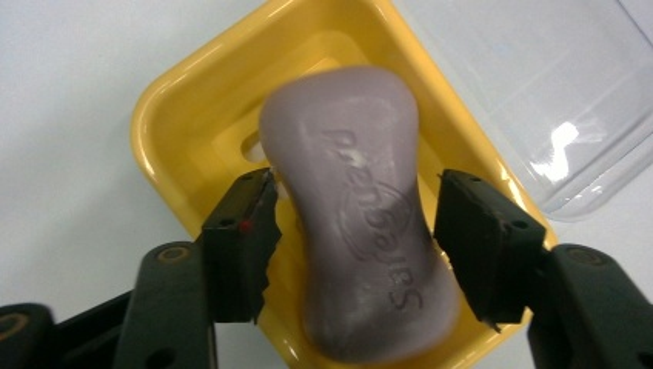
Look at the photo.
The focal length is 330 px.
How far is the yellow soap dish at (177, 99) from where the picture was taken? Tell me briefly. 10.3 cm or so.
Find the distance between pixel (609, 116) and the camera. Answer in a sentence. Pixel (609, 116) sits about 14.3 cm away.
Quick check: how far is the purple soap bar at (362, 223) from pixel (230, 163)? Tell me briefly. About 6.4 cm apart.
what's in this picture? a black gripper is around a greyish-purple bar of soap in a yellow soap dish, with a clear plastic lid beside it on a white surface.
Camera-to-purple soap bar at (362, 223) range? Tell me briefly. About 8.3 cm from the camera.
